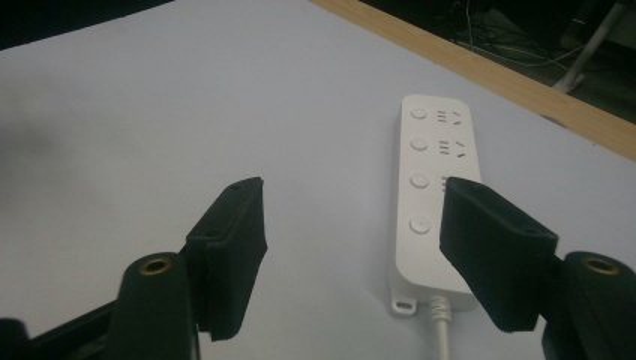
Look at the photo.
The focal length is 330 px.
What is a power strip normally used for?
Plugging in several electrical devices
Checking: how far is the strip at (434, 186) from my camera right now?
Approximately 25.4 cm
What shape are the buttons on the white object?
Round
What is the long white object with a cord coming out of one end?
It is a power strip with outlets and switches.
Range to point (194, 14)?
Approximately 50.1 cm
